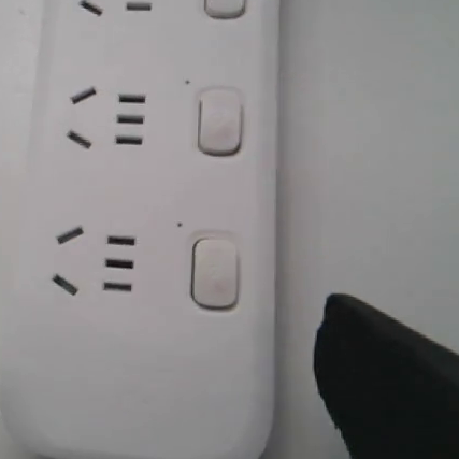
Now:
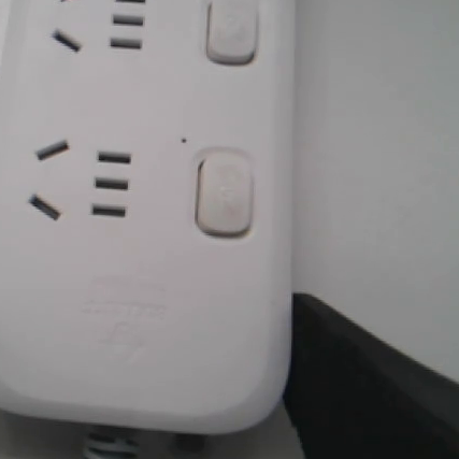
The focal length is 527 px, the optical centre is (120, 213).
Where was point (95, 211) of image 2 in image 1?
[106, 287]
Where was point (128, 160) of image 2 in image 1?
[133, 242]
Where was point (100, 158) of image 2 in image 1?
[109, 241]
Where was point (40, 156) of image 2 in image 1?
[59, 240]
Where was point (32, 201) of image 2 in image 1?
[54, 279]
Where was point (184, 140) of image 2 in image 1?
[180, 224]
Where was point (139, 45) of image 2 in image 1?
[140, 141]
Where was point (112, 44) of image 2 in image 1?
[117, 141]
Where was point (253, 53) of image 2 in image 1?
[239, 144]
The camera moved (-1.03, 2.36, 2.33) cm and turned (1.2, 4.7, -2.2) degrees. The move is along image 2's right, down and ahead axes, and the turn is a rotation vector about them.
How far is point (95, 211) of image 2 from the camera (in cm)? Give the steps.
Match in image 1: (106, 287)
Lens distortion: small
With the camera's turn undone = (106, 287) rotated by (-1.2, -4.7, 2.2) degrees = (59, 297)
Parallax in y = 297 − 211 = 86 px
Pixels from centre = 297 − 213 = 84 px
Depth = (focal length × move down − pixels from centre × move ahead) / parallax = (527 × 2.36 − 84 × 2.33) / 86 = (1243.72 − 195.72) / 86 = 1048 / 86 = 12.2 cm
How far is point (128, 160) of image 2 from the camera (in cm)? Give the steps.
Match in image 1: (133, 242)
Lens distortion: small
With the camera's turn undone = (133, 242) rotated by (-1.2, -4.7, 2.2) degrees = (88, 253)
Parallax in y = 253 − 160 = 93 px
Pixels from centre = 253 − 213 = 40 px
Depth = (focal length × move down − pixels from centre × move ahead) / parallax = (527 × 2.36 − 40 × 2.33) / 93 = (1243.72 − 93.2) / 93 = 1150.52 / 93 = 12.4 cm
